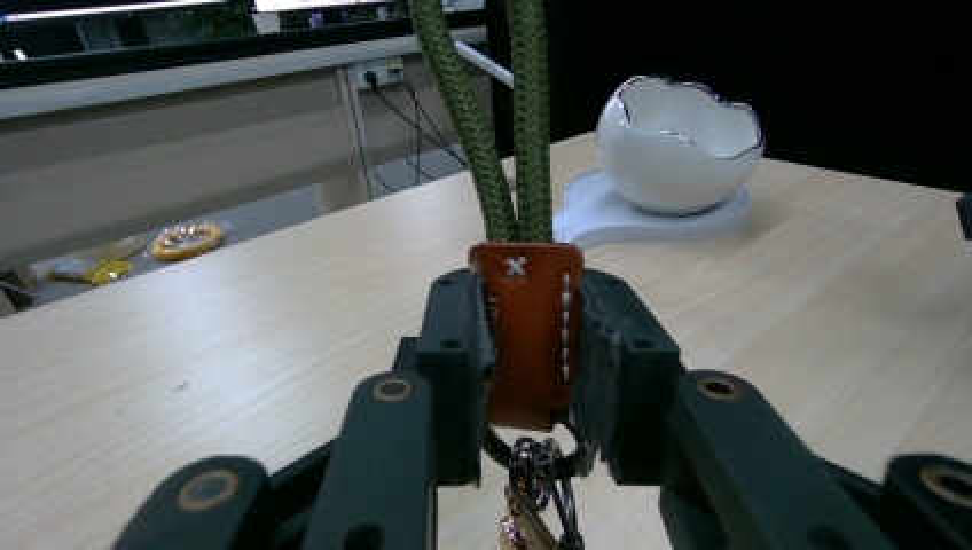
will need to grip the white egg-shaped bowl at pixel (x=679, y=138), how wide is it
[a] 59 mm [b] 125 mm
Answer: [b]
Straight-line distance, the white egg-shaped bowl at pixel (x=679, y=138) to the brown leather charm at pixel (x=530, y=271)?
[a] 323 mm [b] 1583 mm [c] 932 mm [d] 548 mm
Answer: [a]
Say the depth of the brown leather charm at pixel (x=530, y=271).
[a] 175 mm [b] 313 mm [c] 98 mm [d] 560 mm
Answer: [c]
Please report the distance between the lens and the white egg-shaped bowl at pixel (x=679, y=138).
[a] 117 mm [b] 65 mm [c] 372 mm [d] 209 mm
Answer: [c]
